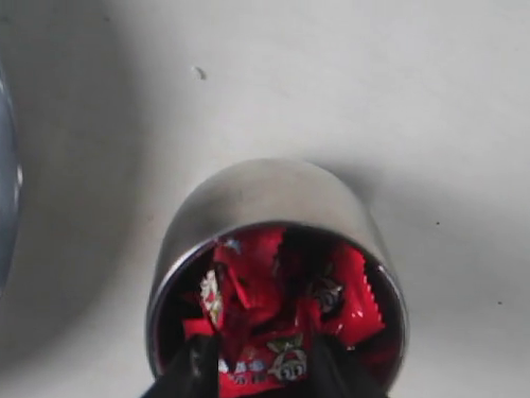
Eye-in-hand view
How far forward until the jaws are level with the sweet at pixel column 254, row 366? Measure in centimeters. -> 1.8 cm
